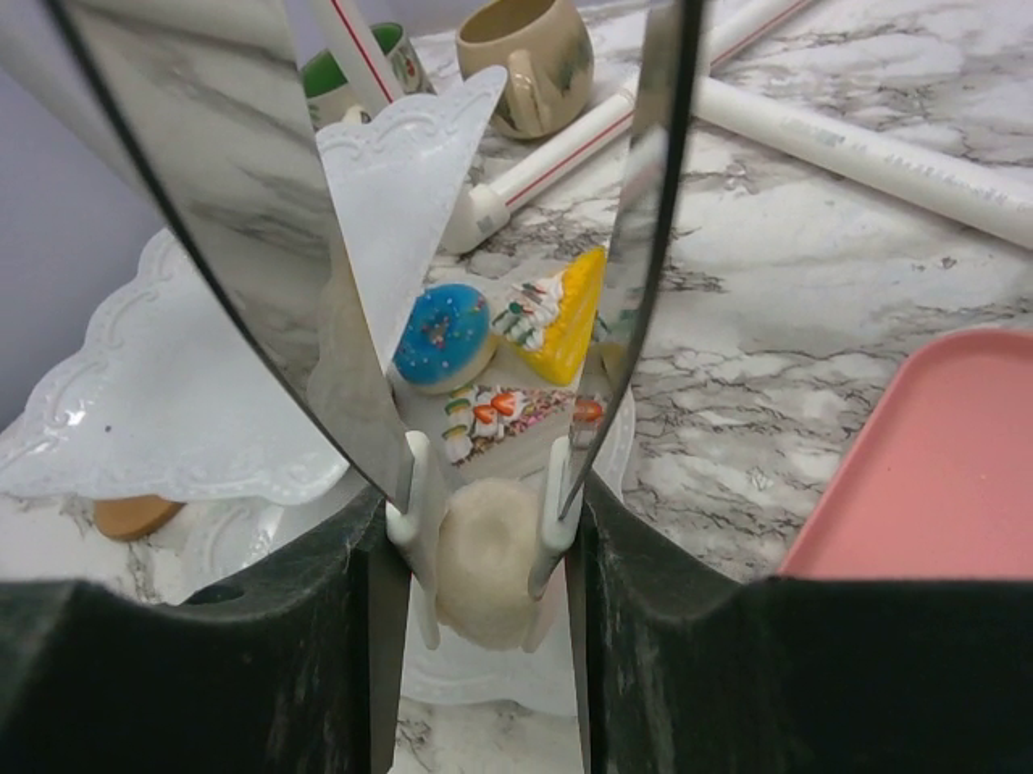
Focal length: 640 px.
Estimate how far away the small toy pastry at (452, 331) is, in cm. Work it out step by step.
True size: about 6.5 cm
Edge pixels: (426, 393), (471, 288)
Apparent size = sqrt((471 - 426)^2 + (393 - 288)^2) = 114 px
Depth = focal length * true size / apparent size = 640 * 6.5 / 114 = 36.5 cm
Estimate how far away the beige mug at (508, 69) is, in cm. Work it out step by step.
True size: about 10.0 cm
Edge pixels: (460, 69), (593, 69)
Apparent size = 593 - 460 = 133 px
Depth = focal length * true size / apparent size = 640 * 10.0 / 133 = 48.1 cm
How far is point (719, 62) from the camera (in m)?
0.46
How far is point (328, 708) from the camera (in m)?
0.07
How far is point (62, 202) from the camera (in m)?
0.59
